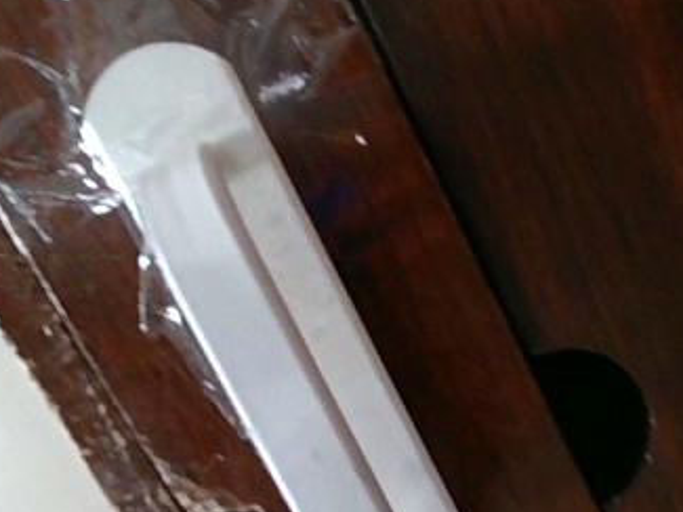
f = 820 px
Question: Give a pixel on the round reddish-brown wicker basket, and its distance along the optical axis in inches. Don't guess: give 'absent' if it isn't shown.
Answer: absent

